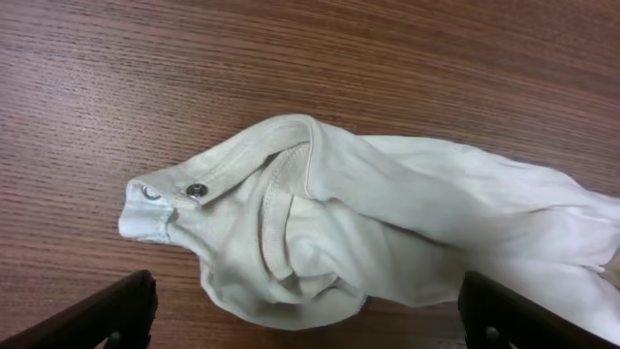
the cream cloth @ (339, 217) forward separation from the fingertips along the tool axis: 6.9 cm
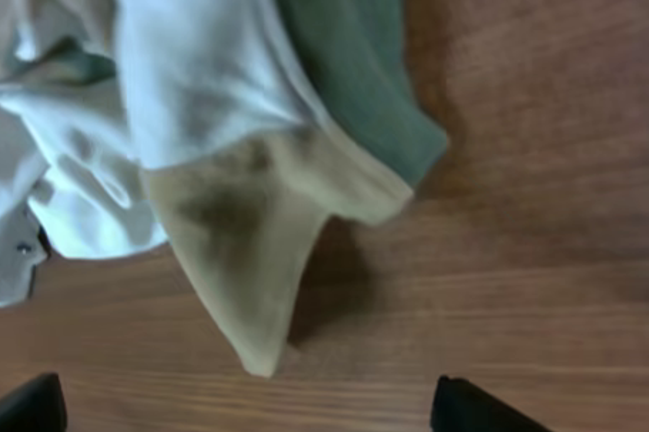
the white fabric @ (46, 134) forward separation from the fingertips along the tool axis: 7.0 cm
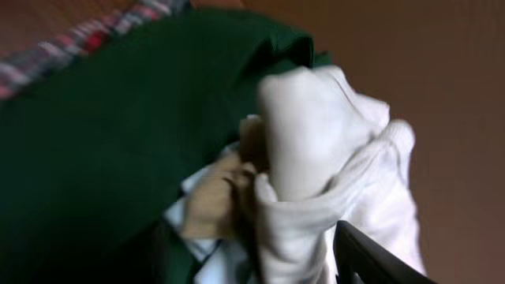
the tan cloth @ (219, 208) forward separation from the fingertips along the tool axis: 0.9 cm
